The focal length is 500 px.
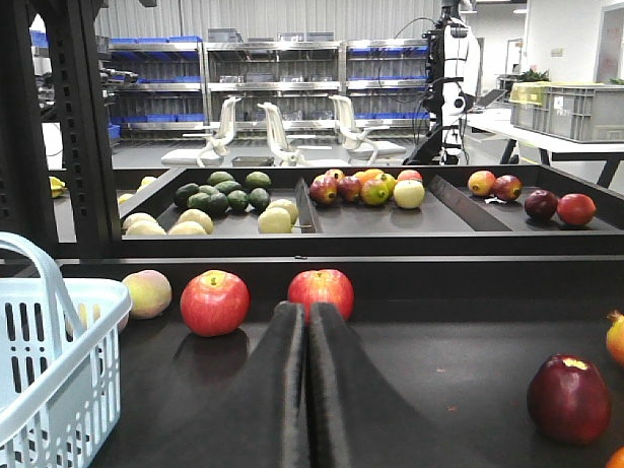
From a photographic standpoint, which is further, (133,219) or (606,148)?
(606,148)

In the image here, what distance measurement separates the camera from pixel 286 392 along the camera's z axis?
0.08 metres

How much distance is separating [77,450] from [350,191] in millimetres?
1071

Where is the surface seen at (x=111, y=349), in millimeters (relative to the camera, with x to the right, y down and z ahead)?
(-204, 117, 515)

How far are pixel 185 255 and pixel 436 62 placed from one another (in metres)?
1.83

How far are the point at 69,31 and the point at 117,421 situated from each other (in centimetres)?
57.6

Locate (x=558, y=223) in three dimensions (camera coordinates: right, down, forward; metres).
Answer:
(0.606, -0.026, 1.253)

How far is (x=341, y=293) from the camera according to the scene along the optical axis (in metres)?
0.73

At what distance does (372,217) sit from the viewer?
131.5cm

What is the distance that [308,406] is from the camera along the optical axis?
113mm

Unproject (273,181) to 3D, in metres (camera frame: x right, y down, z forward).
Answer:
(-0.128, -0.173, 1.641)

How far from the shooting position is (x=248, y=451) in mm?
62

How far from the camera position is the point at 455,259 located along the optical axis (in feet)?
2.78

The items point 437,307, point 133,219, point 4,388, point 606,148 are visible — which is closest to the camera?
point 4,388

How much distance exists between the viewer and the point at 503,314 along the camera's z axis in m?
0.81

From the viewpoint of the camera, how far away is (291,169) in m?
1.65

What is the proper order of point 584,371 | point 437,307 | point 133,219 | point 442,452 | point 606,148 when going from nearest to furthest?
point 442,452 < point 584,371 < point 437,307 < point 133,219 < point 606,148

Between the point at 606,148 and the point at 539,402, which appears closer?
the point at 539,402

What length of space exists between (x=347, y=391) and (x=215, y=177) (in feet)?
5.01

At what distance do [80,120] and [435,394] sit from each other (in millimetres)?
667

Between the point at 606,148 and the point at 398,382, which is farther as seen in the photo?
the point at 606,148

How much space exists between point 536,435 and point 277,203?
0.75 meters

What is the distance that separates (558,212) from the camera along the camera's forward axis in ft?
4.02
